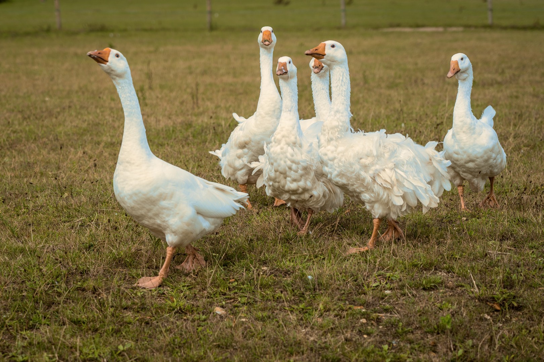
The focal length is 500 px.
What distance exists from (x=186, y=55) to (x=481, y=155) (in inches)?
566

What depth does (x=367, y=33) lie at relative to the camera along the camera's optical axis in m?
24.5

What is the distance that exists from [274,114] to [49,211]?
114 inches

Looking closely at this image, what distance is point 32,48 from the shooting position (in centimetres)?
1983

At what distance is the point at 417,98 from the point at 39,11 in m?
33.6

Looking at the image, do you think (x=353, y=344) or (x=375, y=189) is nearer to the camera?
(x=353, y=344)

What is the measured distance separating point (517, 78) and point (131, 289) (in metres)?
12.4

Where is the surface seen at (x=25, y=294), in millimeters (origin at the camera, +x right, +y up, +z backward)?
(-2013, -932, -4105)

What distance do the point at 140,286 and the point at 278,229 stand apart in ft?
5.43

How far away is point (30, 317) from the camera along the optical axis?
3.85m

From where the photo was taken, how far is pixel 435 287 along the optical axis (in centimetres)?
425

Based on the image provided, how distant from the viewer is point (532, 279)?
13.8 ft

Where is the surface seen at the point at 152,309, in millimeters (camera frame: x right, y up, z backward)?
(-948, -1022, -3988)

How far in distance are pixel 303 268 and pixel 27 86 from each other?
11200 mm

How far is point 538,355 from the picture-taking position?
332cm

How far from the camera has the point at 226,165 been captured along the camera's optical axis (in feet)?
21.2

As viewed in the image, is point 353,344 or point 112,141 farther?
point 112,141

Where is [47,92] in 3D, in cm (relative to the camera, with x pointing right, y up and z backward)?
(-559, 221, -1251)

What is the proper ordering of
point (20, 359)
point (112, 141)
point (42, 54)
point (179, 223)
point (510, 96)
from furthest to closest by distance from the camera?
1. point (42, 54)
2. point (510, 96)
3. point (112, 141)
4. point (179, 223)
5. point (20, 359)

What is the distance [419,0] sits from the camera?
139 ft

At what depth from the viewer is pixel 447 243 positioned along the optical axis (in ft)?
16.1

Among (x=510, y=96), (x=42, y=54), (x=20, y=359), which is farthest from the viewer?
(x=42, y=54)

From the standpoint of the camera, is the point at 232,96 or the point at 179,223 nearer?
the point at 179,223
